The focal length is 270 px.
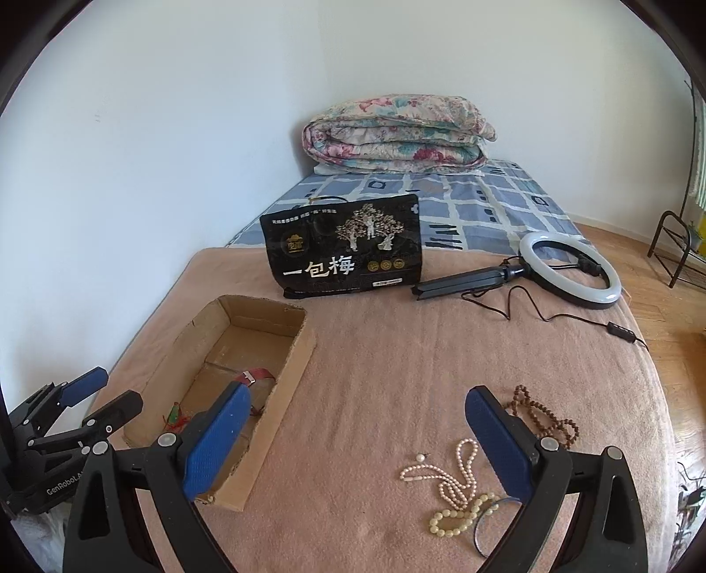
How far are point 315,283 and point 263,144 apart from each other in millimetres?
668

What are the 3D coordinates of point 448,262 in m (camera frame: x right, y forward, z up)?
(0.169, 0.470, 0.079)

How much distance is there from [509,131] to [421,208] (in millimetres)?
996

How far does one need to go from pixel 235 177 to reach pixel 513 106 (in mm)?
1391

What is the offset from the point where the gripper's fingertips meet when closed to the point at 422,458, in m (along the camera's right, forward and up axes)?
(0.067, 0.110, -0.119)

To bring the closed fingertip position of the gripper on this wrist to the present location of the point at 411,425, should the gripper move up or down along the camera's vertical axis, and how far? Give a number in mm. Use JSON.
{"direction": "down", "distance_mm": 94}

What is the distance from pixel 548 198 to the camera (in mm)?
756

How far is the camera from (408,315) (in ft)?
1.292

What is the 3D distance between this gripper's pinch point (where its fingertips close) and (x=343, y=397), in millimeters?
193

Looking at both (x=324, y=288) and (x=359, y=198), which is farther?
(x=359, y=198)

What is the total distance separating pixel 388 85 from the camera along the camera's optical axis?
1.062m

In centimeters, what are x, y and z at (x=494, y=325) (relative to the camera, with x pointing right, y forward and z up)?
(20.3, 35.9, -2.9)

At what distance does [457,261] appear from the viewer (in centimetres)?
47.2

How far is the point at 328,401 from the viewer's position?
1.002 ft

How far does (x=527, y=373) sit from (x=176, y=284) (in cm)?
68.4

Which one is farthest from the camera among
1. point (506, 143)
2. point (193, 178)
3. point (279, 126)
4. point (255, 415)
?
point (506, 143)

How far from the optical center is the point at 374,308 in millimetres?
414

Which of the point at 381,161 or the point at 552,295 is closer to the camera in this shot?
the point at 552,295

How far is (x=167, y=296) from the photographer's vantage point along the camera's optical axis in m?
0.497

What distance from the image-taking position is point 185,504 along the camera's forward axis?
0.041m

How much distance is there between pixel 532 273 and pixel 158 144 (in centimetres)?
81.1

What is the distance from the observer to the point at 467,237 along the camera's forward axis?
56.5 cm

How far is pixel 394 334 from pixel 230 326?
0.258m

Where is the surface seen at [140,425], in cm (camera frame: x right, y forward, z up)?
(-27.1, 23.6, -15.0)

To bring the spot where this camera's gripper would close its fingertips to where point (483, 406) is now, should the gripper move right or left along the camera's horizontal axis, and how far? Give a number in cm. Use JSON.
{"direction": "right", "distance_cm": 4.7}

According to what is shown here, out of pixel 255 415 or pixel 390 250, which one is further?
pixel 390 250

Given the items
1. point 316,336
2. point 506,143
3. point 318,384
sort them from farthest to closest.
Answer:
point 506,143 > point 316,336 > point 318,384
